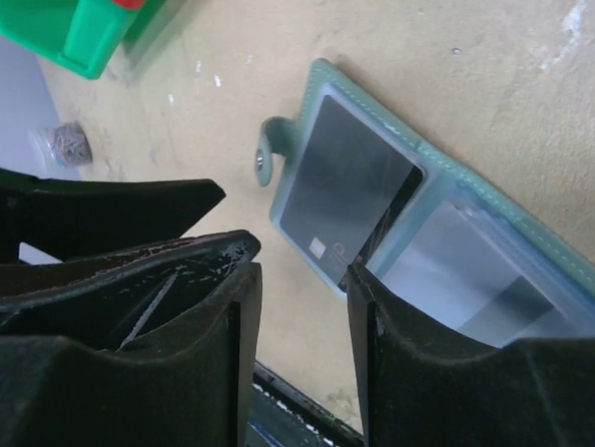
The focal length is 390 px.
The camera sees the spot at <312, 136> at a depth of 17.7 centimeters.
Between the spot at <177, 309> and the spot at <480, 62>, the nearer to the camera turns out to be the spot at <480, 62>.
The spot at <104, 252> has a depth from the camera of 19.0 centimeters.
Ranking the spot at <26, 60> and the spot at <429, 17> by depth, the farther comes out as the spot at <26, 60>.
The camera is separated from the spot at <368, 1> by 14.5 centimeters.
